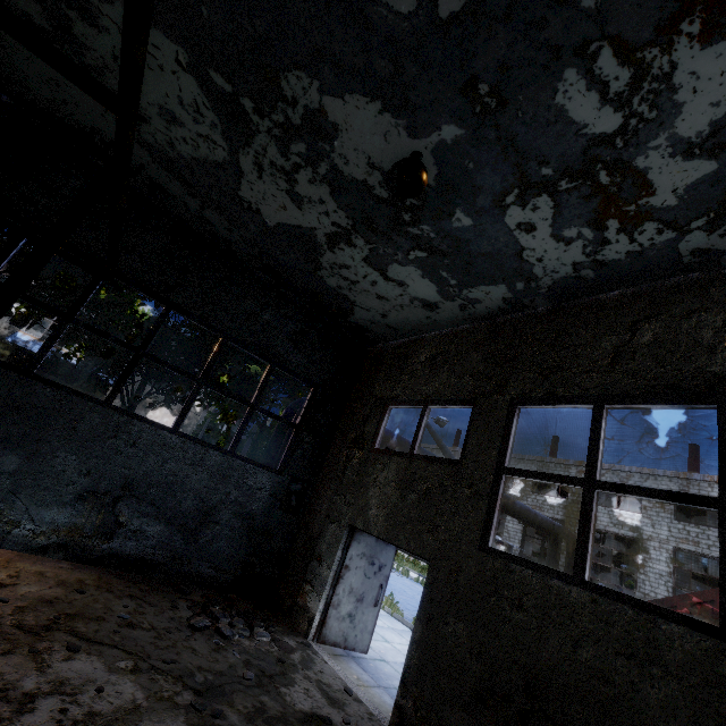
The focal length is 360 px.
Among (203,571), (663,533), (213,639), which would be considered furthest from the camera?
(663,533)

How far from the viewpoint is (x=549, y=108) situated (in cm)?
383

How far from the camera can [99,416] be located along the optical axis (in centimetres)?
689

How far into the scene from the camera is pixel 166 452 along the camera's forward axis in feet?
24.6

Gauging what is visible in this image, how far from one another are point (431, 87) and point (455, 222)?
193 centimetres

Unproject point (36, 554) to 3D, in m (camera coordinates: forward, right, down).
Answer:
(6.20, -5.57, 3.27)

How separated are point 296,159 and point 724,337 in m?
6.18

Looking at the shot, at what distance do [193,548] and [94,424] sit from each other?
10.5ft

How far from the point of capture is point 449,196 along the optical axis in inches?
206

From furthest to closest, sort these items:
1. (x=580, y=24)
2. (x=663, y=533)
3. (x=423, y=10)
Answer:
(x=663, y=533) > (x=423, y=10) > (x=580, y=24)

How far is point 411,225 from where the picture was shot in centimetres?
597

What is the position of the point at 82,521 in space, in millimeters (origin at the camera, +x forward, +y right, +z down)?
(6598, -5103, 2876)

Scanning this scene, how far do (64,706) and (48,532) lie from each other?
396 cm

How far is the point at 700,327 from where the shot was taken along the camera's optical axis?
15.1ft

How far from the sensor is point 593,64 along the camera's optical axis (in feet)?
11.1

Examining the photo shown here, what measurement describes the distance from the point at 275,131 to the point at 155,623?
297 inches

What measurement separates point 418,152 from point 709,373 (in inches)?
176

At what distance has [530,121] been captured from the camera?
401 centimetres

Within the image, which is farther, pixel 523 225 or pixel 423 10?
pixel 523 225

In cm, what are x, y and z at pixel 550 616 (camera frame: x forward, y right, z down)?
(430, 222, 300)

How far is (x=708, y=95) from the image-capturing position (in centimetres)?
331

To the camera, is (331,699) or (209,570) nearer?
(331,699)

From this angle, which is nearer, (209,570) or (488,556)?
(488,556)
